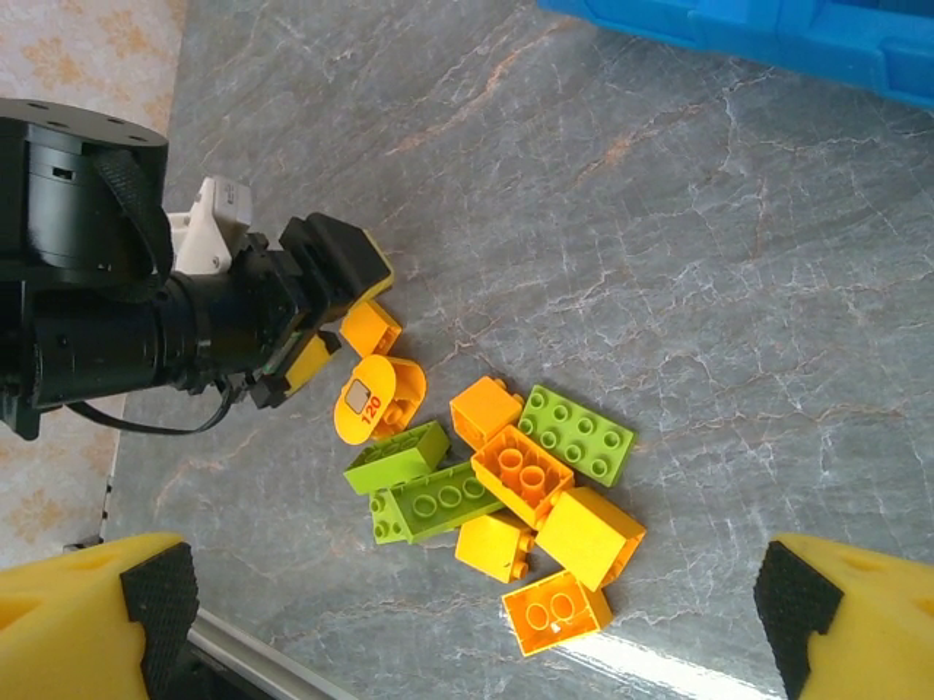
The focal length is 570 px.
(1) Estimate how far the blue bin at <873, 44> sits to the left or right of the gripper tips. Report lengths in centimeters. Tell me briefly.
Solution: Should be 15 cm to the right.
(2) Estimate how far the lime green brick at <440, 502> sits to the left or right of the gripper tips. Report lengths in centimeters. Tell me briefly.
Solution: Should be 2 cm to the left.
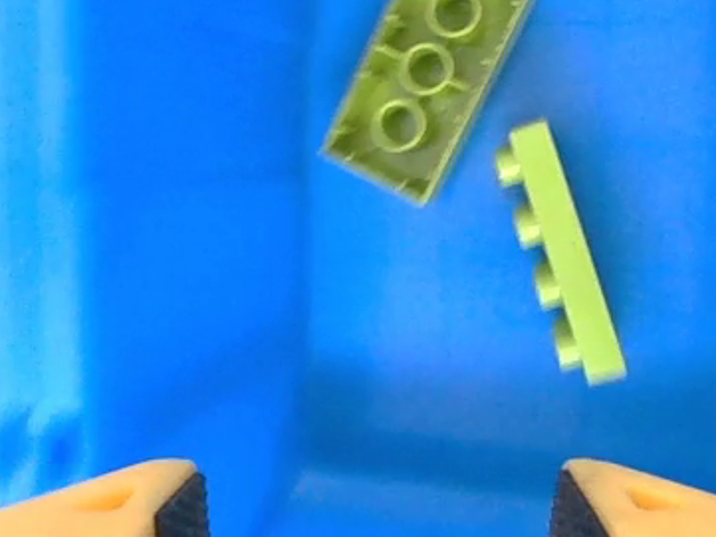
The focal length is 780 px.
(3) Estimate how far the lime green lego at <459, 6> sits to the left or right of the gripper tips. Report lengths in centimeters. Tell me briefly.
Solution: Should be 2 cm to the right.
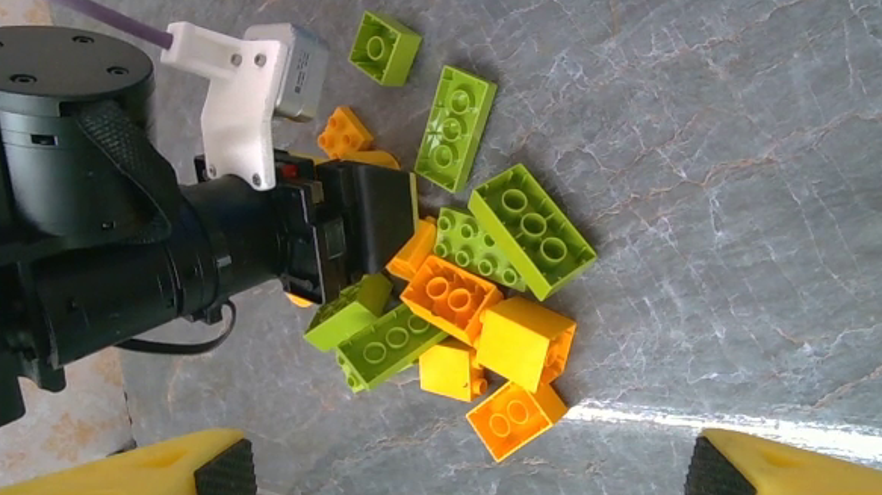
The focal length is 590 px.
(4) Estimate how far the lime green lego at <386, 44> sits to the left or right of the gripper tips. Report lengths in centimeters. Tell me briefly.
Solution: Should be 5 cm to the left.
